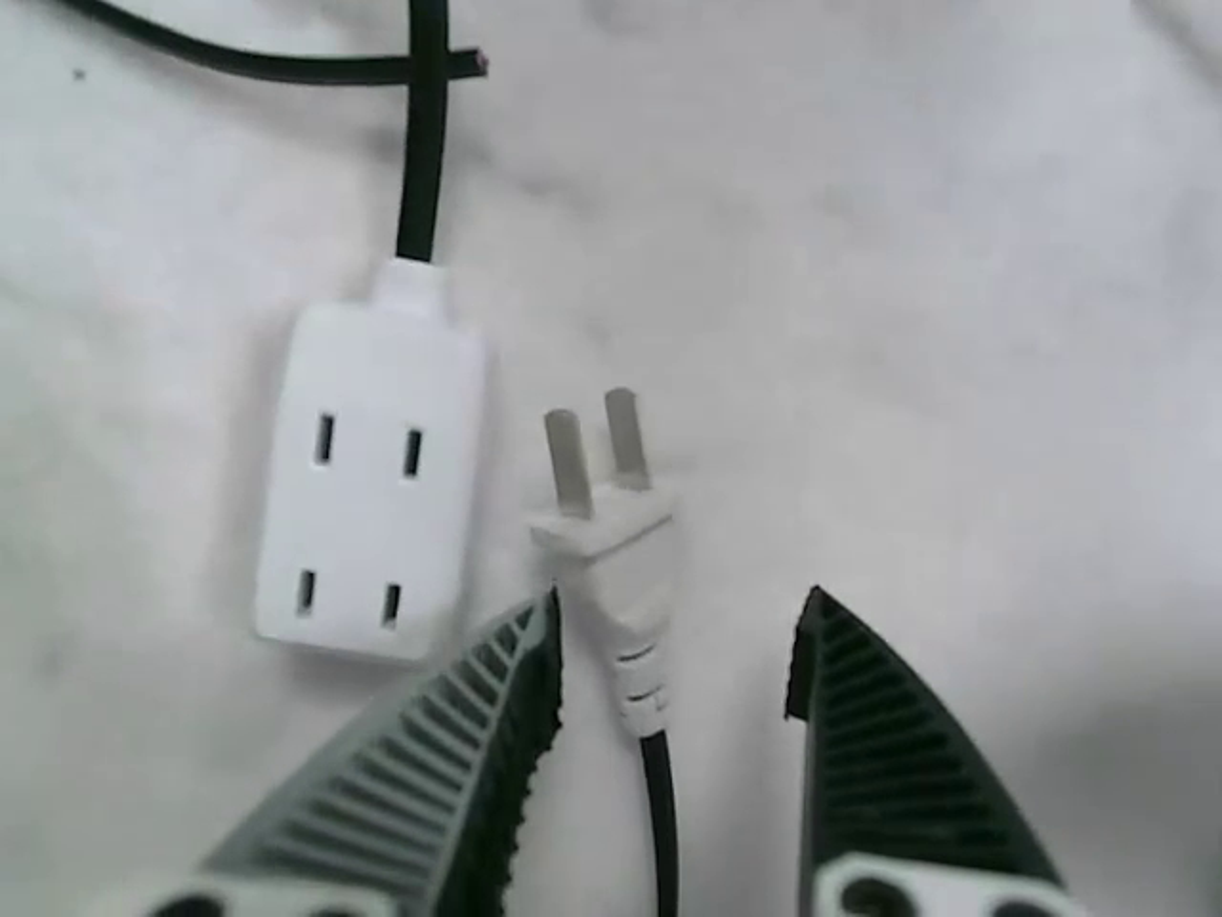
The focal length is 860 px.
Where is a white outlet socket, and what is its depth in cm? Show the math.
Location: (369, 478)
Opposite edges: (346, 651), (401, 263)
Apparent span = √((401 - 346)² + (651 - 263)²) = 392 px
Actual span ≈ 6.3 cm
Distance from the camera = focal length × actual span / apparent span = 860 × 6.3 / 392 = 13.8 cm
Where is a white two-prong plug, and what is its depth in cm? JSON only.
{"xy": [608, 535], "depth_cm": 13.7}
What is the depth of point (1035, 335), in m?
0.140
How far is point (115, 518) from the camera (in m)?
0.143
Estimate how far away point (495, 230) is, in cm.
13.6
